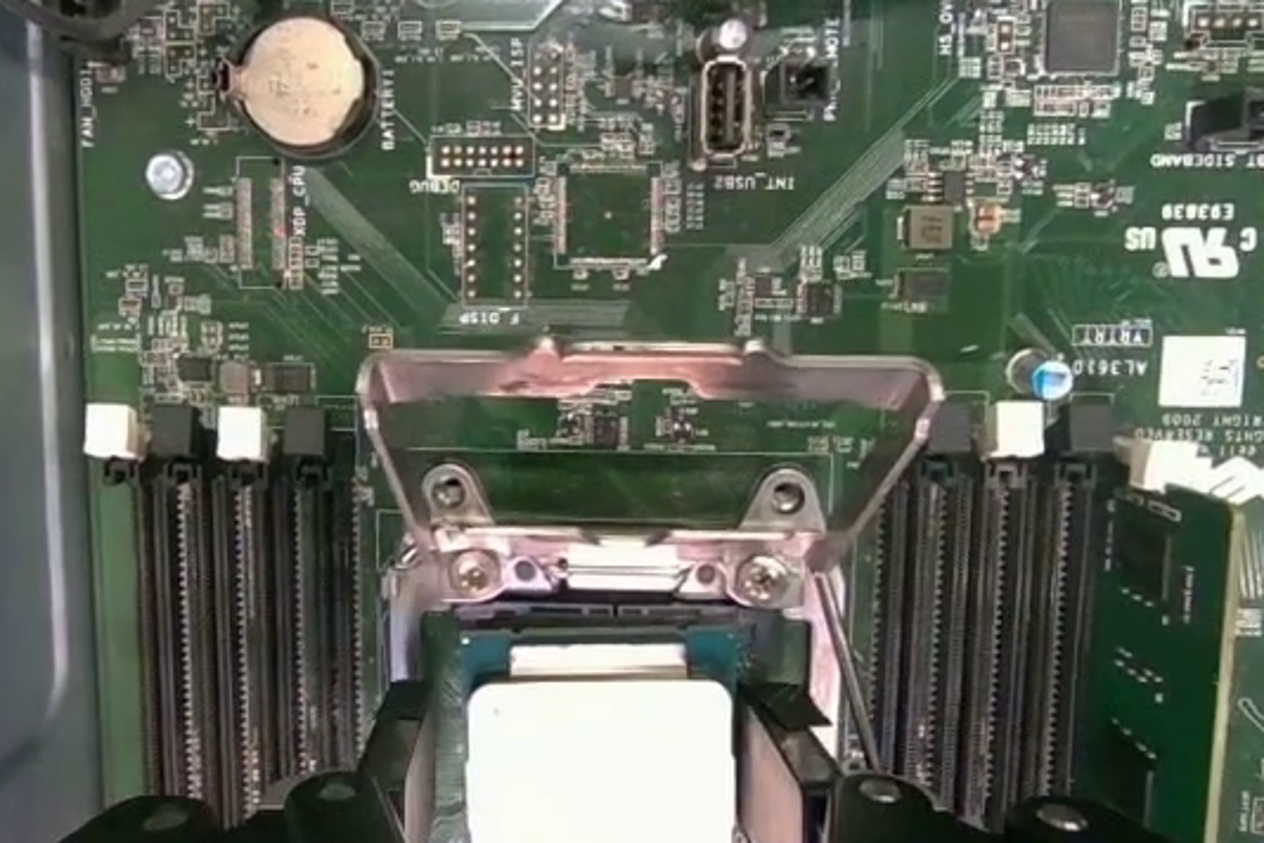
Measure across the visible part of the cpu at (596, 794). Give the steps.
Physical span: about 4.3 cm
Opposite edges: (467, 794), (734, 794)
Span in pixels = 734 - 467 = 267 px
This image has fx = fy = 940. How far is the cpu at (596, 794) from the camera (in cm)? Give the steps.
Distance from the camera = focal length * physical span / span in pixels = 940 * 4.3 / 267 = 15.1 cm
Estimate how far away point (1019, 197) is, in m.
0.151
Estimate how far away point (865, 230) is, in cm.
15.3
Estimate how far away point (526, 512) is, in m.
0.160
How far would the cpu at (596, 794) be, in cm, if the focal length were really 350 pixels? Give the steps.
Distance from the camera = focal length * physical span / span in pixels = 350 * 4.3 / 267 = 5.6 cm
